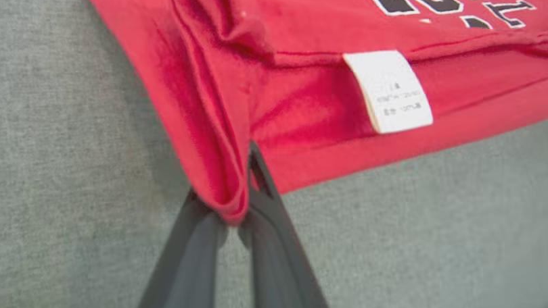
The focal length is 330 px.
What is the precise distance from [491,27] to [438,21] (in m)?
0.047

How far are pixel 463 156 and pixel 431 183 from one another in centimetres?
4.2

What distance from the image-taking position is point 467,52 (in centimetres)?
20.3

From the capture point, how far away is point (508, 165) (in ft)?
0.881

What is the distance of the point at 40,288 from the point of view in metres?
0.106

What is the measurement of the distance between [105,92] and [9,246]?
0.067 metres

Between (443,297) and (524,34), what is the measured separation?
17.4cm

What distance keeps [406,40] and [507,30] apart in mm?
95

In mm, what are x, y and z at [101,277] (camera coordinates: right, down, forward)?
(-64, 47, 117)

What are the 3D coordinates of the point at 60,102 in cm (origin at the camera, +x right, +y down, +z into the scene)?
(-8.4, -2.0, 11.7)

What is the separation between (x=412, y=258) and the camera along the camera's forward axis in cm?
20.2

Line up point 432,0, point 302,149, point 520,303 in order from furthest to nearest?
point 520,303
point 432,0
point 302,149

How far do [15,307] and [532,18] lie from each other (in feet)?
1.136

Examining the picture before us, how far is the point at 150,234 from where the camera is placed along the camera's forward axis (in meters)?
0.128

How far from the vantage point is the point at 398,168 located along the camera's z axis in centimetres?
20.4

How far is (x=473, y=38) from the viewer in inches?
7.78

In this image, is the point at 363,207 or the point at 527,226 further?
the point at 527,226

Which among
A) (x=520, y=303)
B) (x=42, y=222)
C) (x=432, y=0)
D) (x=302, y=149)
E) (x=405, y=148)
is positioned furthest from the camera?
(x=520, y=303)

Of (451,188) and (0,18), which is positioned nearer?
(0,18)

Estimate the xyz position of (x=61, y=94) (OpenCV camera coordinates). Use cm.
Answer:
(-8.4, -2.3, 11.8)

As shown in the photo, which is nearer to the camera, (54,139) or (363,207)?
(54,139)

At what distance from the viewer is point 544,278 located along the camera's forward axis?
28.6 centimetres

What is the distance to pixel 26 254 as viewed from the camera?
0.105 metres
